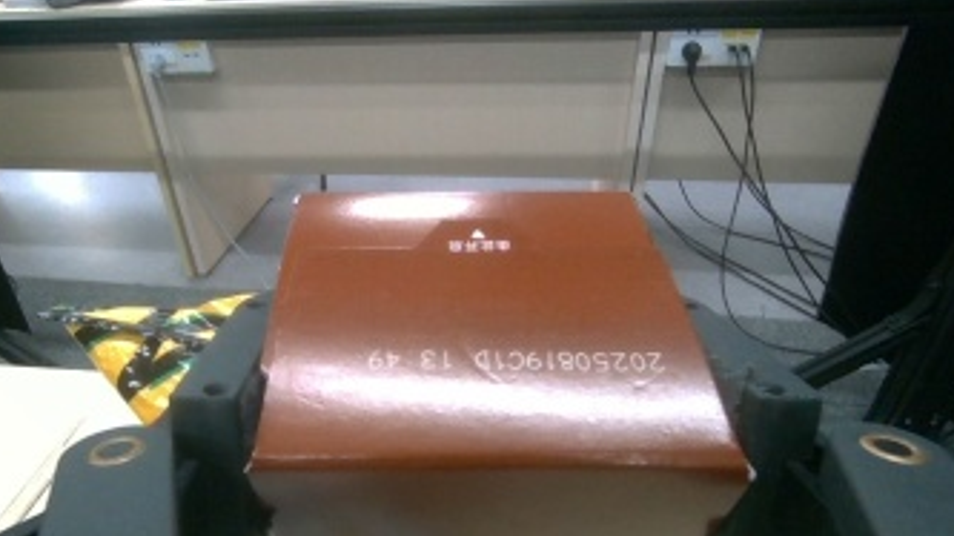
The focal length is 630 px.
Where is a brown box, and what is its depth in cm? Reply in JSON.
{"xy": [499, 468], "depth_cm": 6.6}
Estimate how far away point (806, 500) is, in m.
0.069
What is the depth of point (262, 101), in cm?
147.5
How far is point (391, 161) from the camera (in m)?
1.520
